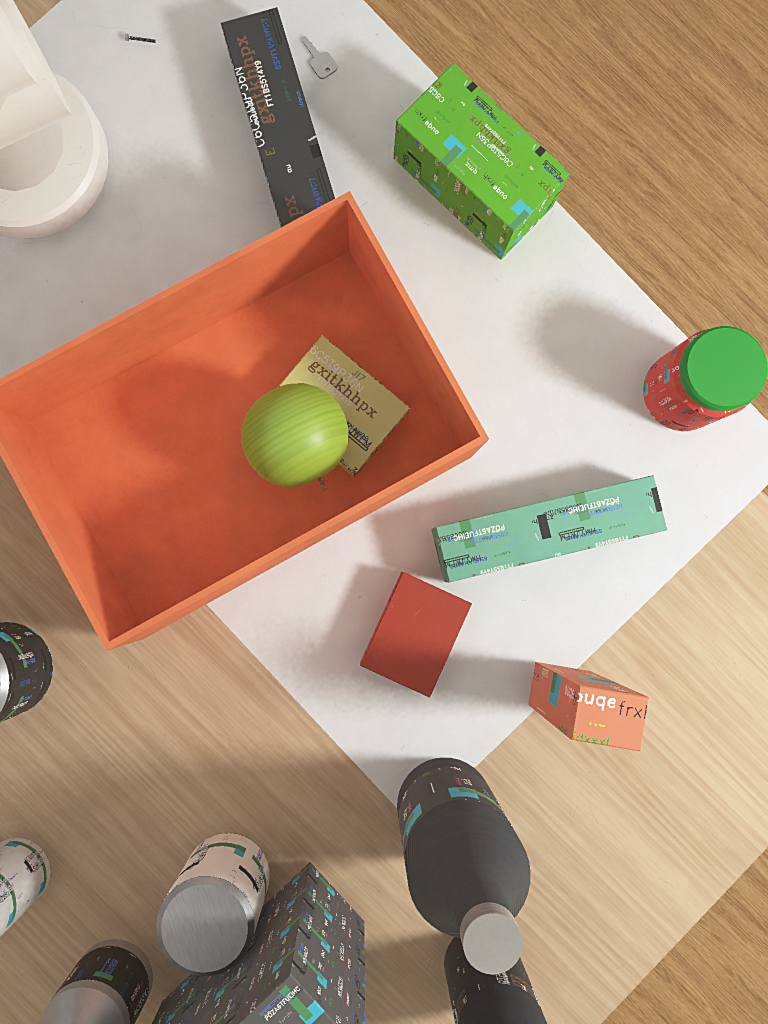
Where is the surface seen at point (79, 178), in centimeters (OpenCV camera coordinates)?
(-23.8, -26.1, 80.1)

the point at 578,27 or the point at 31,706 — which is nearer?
the point at 31,706

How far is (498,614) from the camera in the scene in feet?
2.70

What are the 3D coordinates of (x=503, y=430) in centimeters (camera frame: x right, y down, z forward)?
(9.7, -6.6, 83.2)

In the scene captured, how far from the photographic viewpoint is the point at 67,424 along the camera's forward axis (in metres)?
0.82

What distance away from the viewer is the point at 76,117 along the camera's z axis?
804 mm

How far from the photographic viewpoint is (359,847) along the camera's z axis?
812 mm

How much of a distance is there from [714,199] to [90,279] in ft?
4.16

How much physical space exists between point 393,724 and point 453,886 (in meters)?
0.24

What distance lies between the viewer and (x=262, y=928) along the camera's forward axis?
29.16 inches

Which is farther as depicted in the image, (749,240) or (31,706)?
(749,240)

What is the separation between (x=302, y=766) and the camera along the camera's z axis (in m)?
0.81

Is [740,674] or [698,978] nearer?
[740,674]

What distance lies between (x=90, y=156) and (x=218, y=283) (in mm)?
168

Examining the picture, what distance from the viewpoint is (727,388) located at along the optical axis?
73.1cm

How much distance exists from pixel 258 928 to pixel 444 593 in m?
0.28

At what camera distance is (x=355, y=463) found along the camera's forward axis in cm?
79.8
